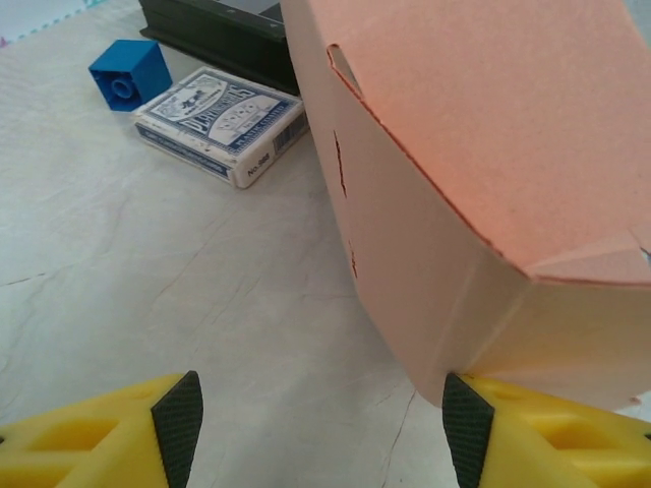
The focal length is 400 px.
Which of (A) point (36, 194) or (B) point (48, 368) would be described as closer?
(B) point (48, 368)

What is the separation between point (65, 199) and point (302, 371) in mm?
174

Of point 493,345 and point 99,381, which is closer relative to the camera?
point 493,345

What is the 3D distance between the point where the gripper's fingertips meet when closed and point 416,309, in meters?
0.03

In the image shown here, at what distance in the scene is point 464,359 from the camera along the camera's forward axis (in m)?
0.09

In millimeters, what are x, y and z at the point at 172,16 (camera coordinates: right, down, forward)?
(-114, -178, 307)

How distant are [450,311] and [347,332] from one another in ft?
0.31

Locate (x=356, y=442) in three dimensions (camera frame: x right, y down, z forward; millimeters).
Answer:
(13, 71, 144)

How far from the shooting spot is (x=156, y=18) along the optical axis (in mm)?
326

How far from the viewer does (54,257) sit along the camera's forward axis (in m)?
0.20

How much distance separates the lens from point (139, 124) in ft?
0.79

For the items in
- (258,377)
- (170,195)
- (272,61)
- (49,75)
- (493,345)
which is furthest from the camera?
(49,75)

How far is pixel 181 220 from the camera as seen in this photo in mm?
214

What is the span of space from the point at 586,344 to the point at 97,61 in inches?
11.96

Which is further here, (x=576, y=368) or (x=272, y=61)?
(x=272, y=61)

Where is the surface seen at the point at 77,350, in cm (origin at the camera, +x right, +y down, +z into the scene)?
(-10.5, 4.6, 17.2)

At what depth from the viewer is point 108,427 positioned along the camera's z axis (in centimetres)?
6.8

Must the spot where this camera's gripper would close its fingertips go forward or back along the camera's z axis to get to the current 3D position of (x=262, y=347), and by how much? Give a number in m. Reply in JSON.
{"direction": "forward", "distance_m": 0.075}

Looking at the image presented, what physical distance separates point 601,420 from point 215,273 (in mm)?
159

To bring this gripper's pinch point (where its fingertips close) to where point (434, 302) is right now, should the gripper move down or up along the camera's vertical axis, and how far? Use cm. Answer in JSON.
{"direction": "up", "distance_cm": 2.3}

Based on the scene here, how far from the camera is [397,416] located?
14.8 centimetres

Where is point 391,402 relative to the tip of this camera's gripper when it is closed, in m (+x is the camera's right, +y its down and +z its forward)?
(0.026, 0.024, 0.059)

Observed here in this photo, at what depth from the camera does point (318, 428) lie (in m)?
0.15

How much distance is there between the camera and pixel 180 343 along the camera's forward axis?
17.1 centimetres

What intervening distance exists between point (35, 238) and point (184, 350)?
0.12 m

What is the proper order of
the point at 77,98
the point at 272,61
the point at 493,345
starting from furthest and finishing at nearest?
the point at 77,98 → the point at 272,61 → the point at 493,345

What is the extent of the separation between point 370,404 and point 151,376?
90 mm
